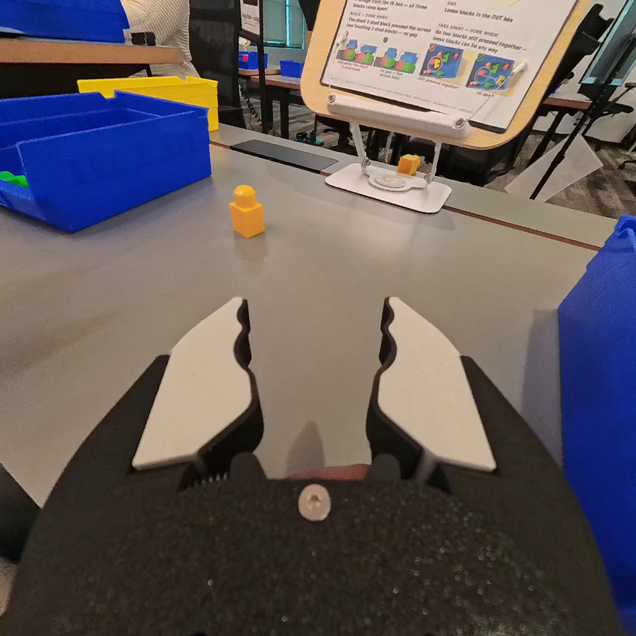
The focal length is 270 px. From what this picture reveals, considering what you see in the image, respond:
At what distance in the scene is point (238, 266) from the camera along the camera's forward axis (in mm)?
318

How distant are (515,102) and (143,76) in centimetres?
107.1

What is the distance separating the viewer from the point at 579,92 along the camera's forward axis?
5.871 feet

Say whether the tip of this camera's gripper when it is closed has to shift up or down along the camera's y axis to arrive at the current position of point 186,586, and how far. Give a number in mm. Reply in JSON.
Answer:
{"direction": "down", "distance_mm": 49}

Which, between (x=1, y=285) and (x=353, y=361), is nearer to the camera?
(x=353, y=361)

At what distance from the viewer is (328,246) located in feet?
1.19

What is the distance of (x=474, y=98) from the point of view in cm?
35.2

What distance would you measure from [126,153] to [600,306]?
54.2cm

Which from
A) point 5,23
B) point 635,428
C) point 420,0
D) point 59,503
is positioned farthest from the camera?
point 5,23

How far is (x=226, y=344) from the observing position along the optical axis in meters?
0.09

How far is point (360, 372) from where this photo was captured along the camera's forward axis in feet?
0.75

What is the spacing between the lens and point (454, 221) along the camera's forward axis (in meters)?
0.45

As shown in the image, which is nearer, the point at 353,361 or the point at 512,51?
the point at 353,361

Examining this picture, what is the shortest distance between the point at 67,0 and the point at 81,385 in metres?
0.94

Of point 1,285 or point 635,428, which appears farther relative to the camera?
point 1,285

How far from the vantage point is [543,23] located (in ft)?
1.03

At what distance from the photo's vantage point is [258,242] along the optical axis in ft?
1.18

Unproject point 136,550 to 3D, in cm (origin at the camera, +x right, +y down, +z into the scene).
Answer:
(-2.9, 3.8, 4.3)

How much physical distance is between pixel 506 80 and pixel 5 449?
60.3cm

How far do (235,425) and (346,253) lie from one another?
314 millimetres

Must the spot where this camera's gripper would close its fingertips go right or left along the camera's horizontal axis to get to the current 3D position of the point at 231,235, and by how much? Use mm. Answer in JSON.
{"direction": "left", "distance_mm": 118}

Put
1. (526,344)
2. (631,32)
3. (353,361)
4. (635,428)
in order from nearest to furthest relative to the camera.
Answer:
(635,428) < (353,361) < (526,344) < (631,32)

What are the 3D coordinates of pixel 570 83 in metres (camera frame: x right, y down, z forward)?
(2.298, -2.135, 2.428)

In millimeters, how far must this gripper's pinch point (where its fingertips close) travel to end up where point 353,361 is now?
107

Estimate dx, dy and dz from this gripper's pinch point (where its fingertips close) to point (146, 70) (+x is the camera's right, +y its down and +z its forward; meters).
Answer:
(-0.482, -0.689, 0.608)

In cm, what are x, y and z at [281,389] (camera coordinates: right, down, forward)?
(-2.9, 5.6, 21.1)

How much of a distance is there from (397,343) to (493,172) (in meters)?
1.91
